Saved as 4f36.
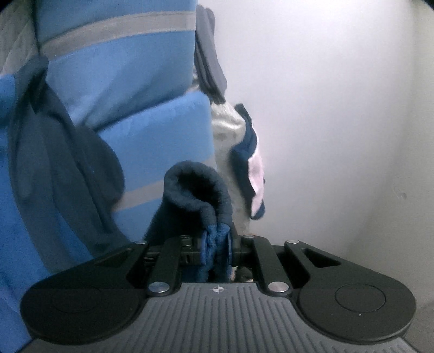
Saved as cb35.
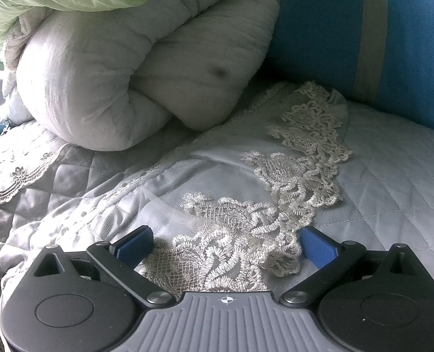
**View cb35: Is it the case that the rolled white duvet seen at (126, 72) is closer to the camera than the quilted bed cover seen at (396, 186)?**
no

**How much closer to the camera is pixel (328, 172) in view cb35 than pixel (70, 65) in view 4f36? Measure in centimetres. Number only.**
4.6

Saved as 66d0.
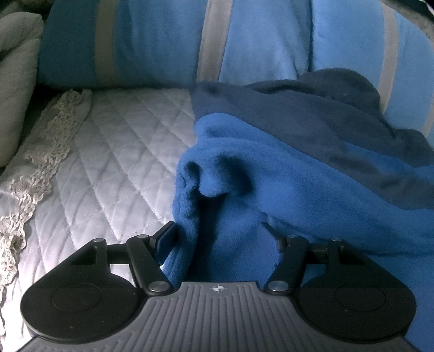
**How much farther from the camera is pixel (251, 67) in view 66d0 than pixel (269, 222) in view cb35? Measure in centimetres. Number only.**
15.8

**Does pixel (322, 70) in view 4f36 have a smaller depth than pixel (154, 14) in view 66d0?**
no

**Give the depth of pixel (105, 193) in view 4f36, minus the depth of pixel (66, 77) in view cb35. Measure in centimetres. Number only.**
19.8

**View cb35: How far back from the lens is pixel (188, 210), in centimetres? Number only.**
16.0

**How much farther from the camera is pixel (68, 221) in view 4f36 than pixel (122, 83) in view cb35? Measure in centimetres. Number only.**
6.5

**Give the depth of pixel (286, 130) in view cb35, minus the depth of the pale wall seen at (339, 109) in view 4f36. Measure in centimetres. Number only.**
-56.1

